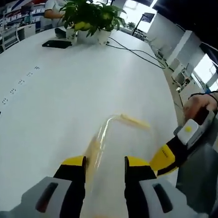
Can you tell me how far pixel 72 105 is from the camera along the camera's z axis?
0.223 meters

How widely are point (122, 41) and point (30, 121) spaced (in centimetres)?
92.5

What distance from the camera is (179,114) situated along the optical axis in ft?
6.009

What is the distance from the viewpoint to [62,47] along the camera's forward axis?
37.3 cm

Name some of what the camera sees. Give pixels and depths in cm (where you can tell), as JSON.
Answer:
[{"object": "round white table", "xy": [52, 100], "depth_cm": 21.3}, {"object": "clear plastic container", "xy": [118, 136]}, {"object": "yellow latch", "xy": [134, 121], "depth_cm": 25.6}, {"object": "potted plant", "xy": [91, 18]}, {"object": "black cable", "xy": [143, 53]}]

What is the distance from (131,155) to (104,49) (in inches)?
21.11

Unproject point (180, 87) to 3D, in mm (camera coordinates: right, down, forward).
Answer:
(2464, -742, 2550)

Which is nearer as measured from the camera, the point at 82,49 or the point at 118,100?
the point at 118,100

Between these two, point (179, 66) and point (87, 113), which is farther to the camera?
point (179, 66)

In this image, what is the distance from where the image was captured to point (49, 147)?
15.4cm

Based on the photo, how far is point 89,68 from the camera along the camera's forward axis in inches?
12.83

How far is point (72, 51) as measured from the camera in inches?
14.77

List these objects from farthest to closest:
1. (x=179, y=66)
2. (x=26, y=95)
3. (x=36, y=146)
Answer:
(x=179, y=66)
(x=26, y=95)
(x=36, y=146)

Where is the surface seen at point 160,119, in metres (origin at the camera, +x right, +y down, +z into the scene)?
(0.178, 0.035, 0.297)

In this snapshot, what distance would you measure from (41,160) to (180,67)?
3.956m

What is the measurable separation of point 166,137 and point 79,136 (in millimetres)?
266

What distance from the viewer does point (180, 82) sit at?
2764mm

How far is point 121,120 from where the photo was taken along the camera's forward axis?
24.5 centimetres
